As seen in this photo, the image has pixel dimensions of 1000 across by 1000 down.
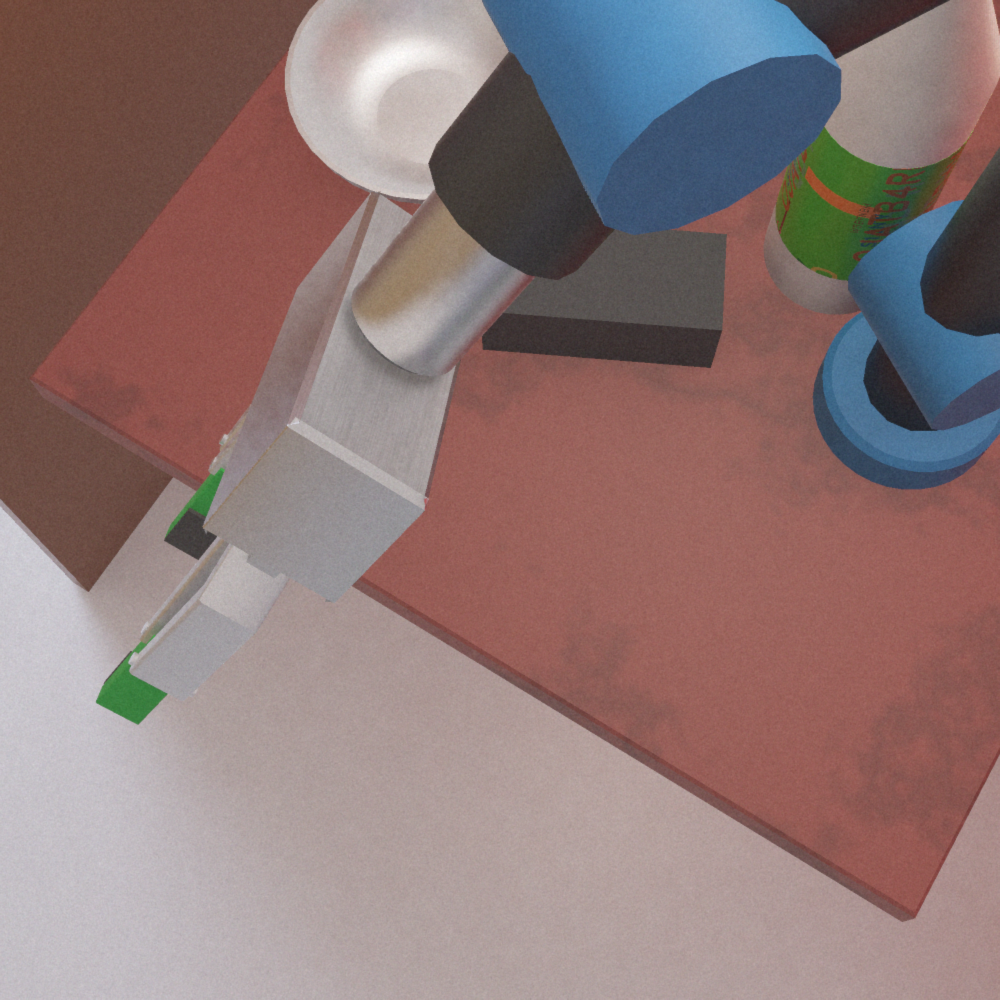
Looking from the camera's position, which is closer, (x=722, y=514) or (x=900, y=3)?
(x=900, y=3)

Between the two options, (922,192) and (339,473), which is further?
(922,192)

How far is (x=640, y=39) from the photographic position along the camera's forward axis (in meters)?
0.39

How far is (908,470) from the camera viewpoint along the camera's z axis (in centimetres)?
77.6

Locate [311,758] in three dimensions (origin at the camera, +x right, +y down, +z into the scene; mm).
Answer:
(-189, 259, 1531)

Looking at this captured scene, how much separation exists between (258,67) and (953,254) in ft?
2.70

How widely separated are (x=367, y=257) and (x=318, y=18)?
394 mm

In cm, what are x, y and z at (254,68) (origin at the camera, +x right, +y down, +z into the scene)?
(-21.1, -37.1, 131.4)

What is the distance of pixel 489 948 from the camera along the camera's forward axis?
4.824 ft

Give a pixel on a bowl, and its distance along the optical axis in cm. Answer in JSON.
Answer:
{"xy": [387, 85], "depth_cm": 88.4}

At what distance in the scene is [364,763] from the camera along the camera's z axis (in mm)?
1529

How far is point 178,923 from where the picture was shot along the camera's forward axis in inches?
58.23

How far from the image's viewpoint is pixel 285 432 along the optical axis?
1.458 feet

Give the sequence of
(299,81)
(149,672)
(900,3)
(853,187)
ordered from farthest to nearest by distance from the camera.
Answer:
1. (299,81)
2. (853,187)
3. (149,672)
4. (900,3)

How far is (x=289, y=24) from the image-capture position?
4.362 ft

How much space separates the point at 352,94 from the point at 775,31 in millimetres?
528

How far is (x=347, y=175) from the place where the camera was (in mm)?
817

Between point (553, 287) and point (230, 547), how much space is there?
34.6cm
